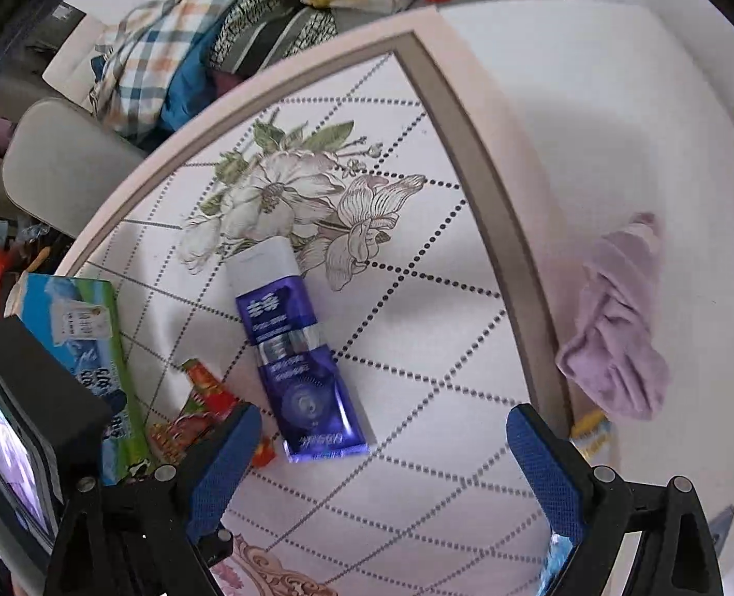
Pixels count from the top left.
The surface at (x=459, y=57) sits 18.0 cm from the camera.
Measured point to point, the surface at (x=385, y=422) and the surface at (x=479, y=348) are 7.4 cm apart.
Along the camera's viewing axis, the surface at (x=364, y=146) is 19.8 cm out.
